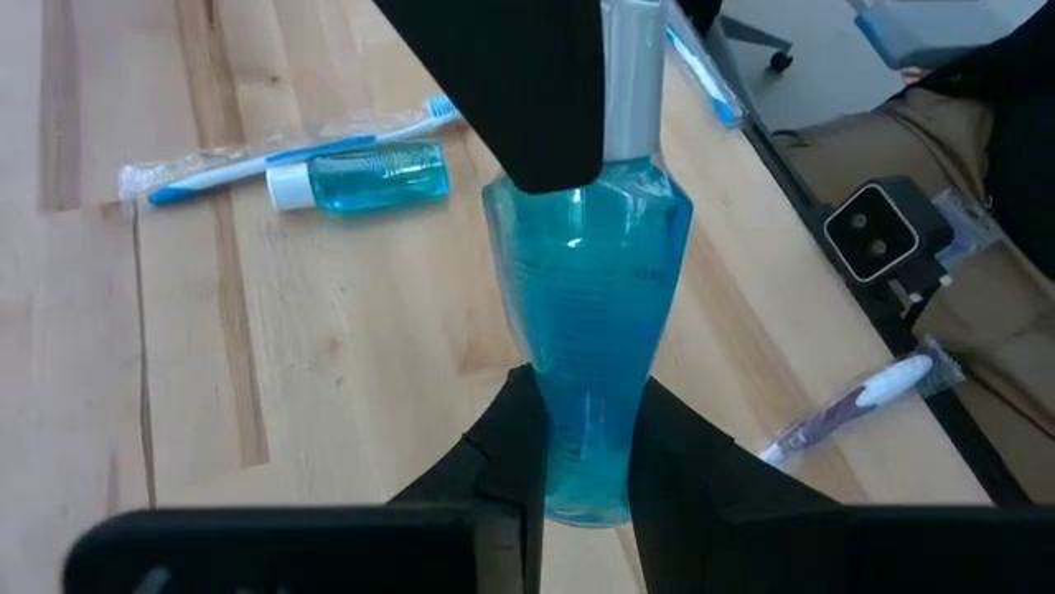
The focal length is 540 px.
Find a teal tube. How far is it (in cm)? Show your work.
Pixel: (589, 345)
Endpoints: (500, 278), (684, 253)
Span in the image = √((684 - 500)² + (278 - 253)²) = 186 px
True span ≈ 2.9 cm
Depth = focal length × true span / span in the image = 540 × 2.9 / 186 = 8.4 cm
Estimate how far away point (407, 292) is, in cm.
26.9
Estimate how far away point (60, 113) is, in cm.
28.9
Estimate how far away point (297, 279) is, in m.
0.264
